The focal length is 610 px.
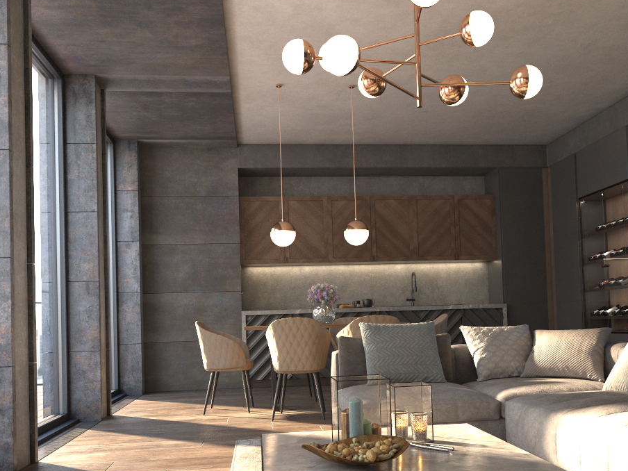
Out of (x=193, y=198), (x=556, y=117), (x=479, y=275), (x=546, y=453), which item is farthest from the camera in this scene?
(x=479, y=275)

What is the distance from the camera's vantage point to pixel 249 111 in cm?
673

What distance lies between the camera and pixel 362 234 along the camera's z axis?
228 inches

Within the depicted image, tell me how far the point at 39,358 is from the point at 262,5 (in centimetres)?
308

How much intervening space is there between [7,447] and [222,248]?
179 inches

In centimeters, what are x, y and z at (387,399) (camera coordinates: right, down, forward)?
(27, 60, 220)

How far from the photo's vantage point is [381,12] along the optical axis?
470cm

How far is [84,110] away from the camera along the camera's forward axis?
5.51 m

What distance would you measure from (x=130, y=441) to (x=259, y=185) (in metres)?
4.69

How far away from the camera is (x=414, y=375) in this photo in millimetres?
3849

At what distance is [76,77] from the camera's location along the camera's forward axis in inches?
218

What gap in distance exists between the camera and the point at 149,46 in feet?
16.6

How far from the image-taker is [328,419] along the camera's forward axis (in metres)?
4.83

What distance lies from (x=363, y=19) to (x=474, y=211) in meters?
4.05

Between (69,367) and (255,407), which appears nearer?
(69,367)

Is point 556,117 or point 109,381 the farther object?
point 556,117

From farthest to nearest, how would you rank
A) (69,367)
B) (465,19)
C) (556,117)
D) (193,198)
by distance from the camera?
(193,198), (556,117), (69,367), (465,19)

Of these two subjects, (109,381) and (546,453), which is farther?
(109,381)

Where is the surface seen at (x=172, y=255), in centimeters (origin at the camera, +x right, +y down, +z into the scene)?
(-174, 25, 762)

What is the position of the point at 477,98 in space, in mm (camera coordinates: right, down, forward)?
(1700, -1407, 6528)

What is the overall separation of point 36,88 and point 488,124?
192 inches

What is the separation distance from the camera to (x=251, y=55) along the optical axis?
17.7 ft

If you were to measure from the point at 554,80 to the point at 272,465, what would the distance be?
5.27m
